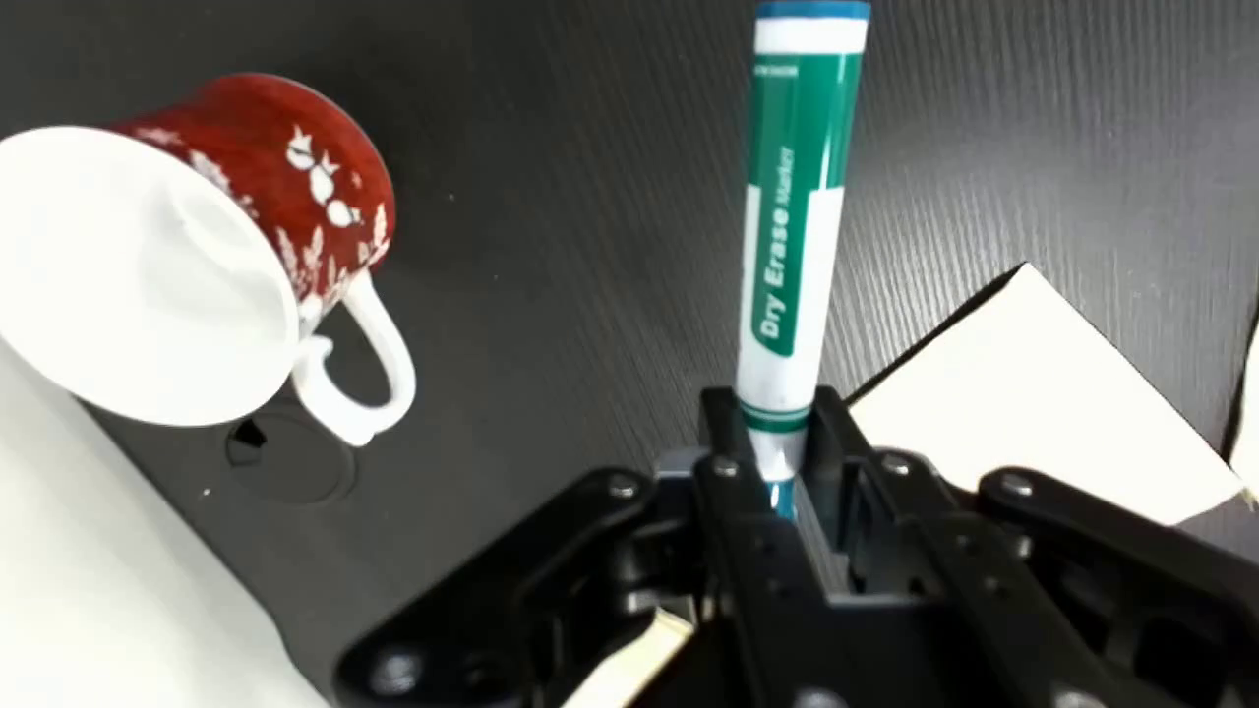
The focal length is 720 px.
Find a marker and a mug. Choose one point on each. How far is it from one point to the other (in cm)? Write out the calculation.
Marker: at (795, 215), depth ≈ 13.0 cm
Mug: at (294, 177), depth ≈ 21.9 cm
Difference across the image ≈ 13.5 cm
Depth difference = 21.9 - 13.0 = 8.9 cm
Straight-line distance = sqrt(difference across the image^2 + depth difference^2) = sqrt(13.5^2 + 8.9^2) = 16.2 cm
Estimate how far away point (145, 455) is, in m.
0.351
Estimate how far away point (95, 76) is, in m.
0.258
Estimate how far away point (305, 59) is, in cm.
25.2
